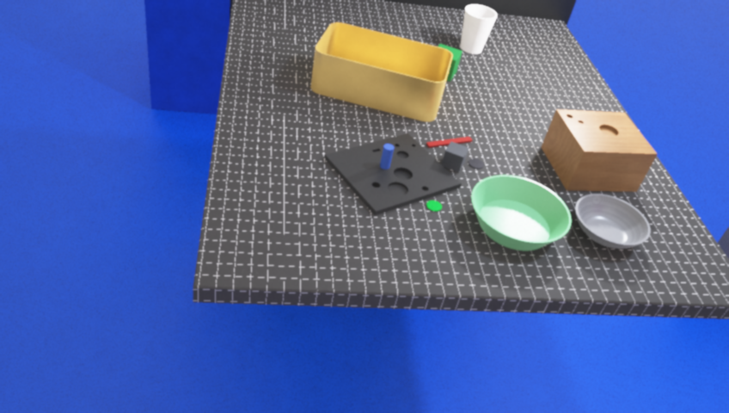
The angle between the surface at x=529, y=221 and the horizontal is 0°.
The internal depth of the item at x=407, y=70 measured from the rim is 7.6 centimeters.
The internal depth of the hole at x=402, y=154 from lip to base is 0.5 centimeters.
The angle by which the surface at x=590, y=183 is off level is 90°.
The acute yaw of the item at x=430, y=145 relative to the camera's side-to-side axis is 24°.
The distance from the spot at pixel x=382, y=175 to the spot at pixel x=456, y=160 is 12.6 centimeters.
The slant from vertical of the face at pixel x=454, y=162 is 0°.
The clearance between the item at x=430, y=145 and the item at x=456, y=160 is 2.7 centimeters.
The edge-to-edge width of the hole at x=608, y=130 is 3.2 centimeters.
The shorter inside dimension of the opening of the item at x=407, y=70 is 12.6 centimeters.
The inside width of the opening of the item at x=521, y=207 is 14.0 centimeters.
